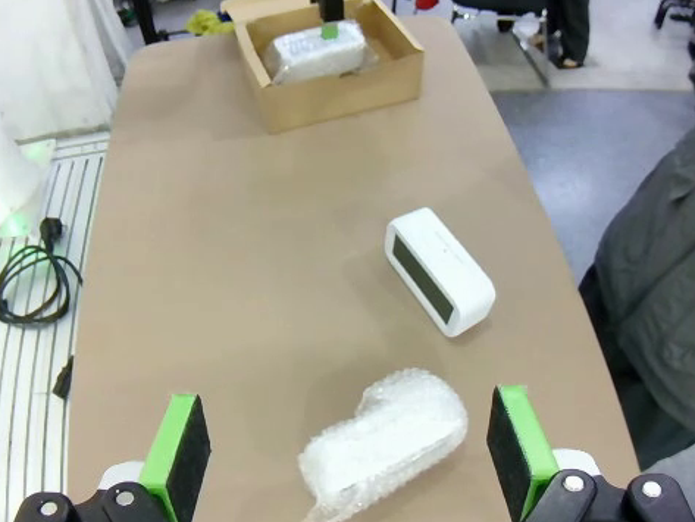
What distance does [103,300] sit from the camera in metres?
0.600

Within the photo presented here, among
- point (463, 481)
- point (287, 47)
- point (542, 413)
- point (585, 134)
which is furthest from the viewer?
point (585, 134)

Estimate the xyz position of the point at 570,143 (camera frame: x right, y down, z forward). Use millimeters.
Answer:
(935, -488, 2071)

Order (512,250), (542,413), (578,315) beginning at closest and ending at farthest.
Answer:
(542,413) < (578,315) < (512,250)

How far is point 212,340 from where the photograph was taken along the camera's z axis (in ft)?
1.878

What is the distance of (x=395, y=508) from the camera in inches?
18.53

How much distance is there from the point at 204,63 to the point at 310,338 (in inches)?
21.79

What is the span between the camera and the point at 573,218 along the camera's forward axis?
1855mm

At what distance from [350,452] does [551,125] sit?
2048mm

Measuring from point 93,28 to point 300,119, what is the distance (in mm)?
1576

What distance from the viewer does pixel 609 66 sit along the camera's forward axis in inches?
95.35

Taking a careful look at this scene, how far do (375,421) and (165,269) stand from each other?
1.082 feet

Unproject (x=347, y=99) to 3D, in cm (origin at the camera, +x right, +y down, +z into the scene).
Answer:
(0.0, -23.3, 74.8)

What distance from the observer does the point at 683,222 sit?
0.557 metres

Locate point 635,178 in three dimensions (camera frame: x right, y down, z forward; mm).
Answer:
(1188, -335, 1972)

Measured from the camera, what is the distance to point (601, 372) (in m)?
0.541

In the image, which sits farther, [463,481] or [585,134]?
[585,134]

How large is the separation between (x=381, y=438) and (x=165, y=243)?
0.376m

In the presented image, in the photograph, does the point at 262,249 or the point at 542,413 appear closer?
the point at 542,413

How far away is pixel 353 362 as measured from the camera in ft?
1.831

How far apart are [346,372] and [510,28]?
257.2cm

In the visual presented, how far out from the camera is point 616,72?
2393mm
